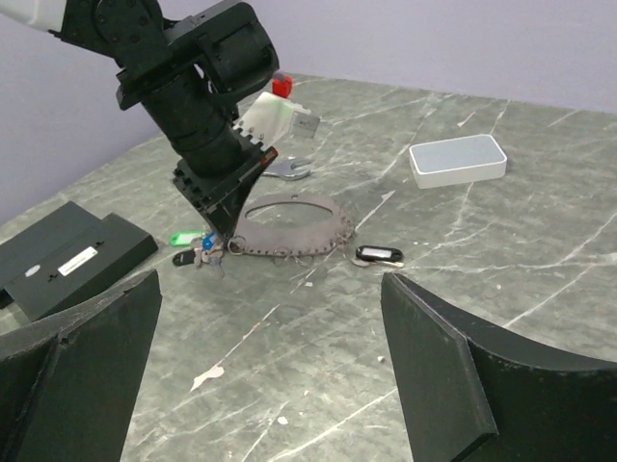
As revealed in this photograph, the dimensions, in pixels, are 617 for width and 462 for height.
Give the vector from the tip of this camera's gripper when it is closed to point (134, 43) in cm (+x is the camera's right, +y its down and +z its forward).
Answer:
(-11.3, -15.5, 14.7)

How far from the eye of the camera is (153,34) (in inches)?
11.77

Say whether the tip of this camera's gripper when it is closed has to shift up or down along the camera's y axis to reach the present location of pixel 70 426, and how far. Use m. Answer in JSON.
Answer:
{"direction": "down", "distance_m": 0.023}

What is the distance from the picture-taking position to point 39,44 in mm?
618

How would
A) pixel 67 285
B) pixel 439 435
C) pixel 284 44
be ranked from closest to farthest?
pixel 439 435
pixel 67 285
pixel 284 44

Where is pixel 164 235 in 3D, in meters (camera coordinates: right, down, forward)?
(-0.190, 0.006, 0.540)

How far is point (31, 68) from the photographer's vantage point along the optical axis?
0.62 meters

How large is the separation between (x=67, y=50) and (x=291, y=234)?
49.8 cm

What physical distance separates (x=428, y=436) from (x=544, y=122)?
59.4cm

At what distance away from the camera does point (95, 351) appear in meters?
0.10

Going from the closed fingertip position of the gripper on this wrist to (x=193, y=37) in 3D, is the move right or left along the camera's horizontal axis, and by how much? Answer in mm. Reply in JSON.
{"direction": "left", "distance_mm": 77}

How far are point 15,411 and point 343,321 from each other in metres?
0.34

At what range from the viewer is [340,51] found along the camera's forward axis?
80.2cm

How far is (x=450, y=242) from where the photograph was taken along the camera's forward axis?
1.455 ft

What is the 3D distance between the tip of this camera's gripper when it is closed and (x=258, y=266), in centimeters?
32.1

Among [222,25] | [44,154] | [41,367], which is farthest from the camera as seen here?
[44,154]

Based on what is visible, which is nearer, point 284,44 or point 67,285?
point 67,285

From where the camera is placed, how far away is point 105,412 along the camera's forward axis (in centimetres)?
10.0

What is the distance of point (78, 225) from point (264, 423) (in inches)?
15.43

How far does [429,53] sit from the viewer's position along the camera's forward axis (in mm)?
688

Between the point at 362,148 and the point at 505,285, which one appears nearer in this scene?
the point at 505,285

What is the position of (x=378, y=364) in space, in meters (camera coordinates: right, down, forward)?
(0.058, 0.111, 0.351)

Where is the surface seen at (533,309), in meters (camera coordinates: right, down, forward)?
(0.192, 0.067, 0.366)

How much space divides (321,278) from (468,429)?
35.6 cm

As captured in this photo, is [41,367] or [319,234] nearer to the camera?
[41,367]

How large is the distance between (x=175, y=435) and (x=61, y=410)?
0.951ft

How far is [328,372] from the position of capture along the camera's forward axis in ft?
1.16
